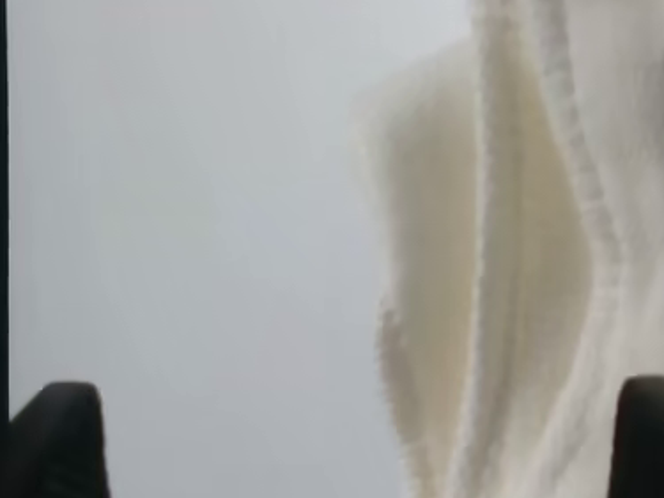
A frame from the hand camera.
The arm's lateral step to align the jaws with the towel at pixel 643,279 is 3.9 centimeters to the right.
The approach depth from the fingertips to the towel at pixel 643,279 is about 2.1 centimeters.
